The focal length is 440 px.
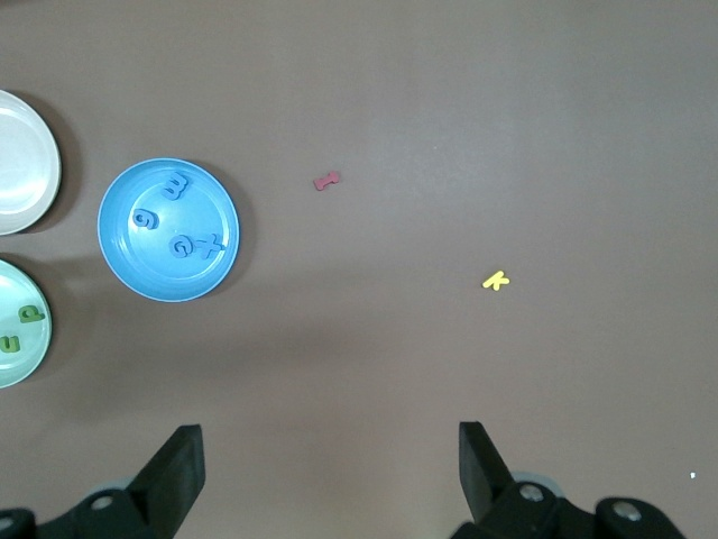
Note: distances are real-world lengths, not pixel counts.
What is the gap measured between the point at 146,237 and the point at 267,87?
27.1 cm

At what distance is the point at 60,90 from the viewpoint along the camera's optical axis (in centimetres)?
59.6

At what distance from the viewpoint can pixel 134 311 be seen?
0.635 m

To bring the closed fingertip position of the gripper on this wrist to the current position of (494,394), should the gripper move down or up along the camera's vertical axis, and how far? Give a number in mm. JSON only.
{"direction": "down", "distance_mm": 122}

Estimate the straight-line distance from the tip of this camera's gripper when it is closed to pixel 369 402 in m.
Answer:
0.500

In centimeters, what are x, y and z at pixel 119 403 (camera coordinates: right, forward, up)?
(-36.8, 65.4, -20.1)

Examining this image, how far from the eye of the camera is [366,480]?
66.1 cm

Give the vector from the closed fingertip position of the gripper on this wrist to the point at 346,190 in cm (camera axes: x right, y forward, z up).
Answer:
(-1.0, 44.1, 17.2)

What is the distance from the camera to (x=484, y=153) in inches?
23.39

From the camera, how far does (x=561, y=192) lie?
0.599m

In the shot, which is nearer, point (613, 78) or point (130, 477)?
point (613, 78)

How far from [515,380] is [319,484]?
33.7 centimetres

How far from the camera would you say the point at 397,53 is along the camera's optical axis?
0.580 meters

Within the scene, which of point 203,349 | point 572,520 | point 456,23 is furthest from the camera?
point 203,349

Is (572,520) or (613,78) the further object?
(613,78)

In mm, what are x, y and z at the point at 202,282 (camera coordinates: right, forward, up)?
(-224, 611, -16)

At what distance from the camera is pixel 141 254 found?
0.616m

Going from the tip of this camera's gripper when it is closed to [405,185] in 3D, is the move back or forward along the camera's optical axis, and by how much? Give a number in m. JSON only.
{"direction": "forward", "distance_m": 0.439}

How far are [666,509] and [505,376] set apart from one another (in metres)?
0.330

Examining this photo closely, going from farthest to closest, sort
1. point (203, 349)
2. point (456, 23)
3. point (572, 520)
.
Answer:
point (203, 349)
point (456, 23)
point (572, 520)

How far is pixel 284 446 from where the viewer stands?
657 mm

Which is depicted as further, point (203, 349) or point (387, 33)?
point (203, 349)

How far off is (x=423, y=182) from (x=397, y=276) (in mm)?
136

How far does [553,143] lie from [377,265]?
29.4 cm

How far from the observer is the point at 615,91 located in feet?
1.900

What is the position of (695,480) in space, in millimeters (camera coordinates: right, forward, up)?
(503, 649, -314)

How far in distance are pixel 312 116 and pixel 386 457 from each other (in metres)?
0.509
